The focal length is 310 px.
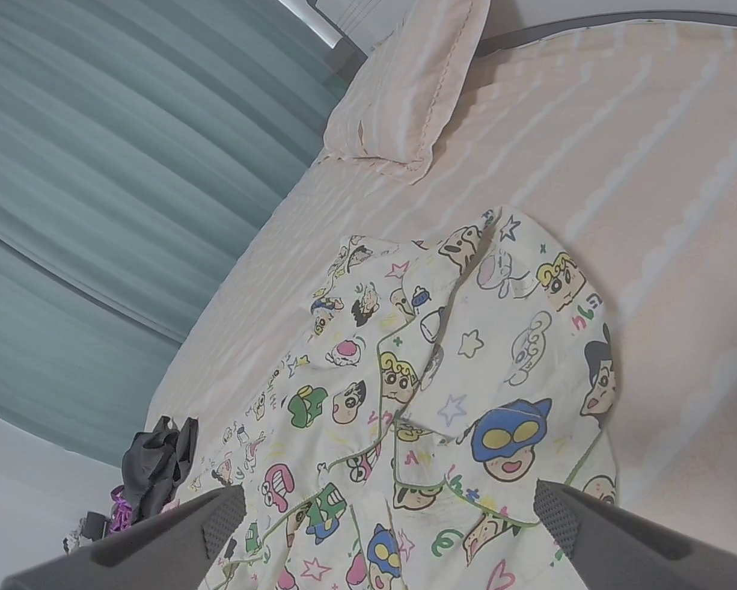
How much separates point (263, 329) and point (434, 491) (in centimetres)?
48.2

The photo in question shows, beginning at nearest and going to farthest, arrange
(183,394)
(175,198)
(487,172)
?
(487,172) → (183,394) → (175,198)

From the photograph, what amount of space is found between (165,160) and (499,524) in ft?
5.719

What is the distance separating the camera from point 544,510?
0.073m

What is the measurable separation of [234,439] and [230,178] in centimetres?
136.9

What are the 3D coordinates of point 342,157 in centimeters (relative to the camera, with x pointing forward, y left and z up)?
(81.0, 6.9, 36.8)

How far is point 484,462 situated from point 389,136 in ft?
1.673

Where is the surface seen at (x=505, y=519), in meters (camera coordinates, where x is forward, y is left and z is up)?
(0.135, -0.076, -0.122)

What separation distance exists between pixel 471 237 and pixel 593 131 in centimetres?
18.6

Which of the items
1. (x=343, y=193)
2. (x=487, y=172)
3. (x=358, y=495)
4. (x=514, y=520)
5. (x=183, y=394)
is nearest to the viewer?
(x=514, y=520)

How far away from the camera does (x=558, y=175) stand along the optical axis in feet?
0.865

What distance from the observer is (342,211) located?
1.979 ft

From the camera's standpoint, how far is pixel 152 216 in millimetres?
1386

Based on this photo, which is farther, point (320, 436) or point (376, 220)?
point (376, 220)

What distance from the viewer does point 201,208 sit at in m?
1.455

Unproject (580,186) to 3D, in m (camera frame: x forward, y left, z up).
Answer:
(0.239, -0.187, 0.102)

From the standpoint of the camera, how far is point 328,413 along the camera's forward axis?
296 mm

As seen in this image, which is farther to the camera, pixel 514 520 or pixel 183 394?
pixel 183 394

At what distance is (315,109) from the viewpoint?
1.458 meters

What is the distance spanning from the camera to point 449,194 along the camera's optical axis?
0.379m

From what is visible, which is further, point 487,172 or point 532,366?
point 487,172

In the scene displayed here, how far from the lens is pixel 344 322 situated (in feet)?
1.239

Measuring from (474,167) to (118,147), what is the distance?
5.377ft
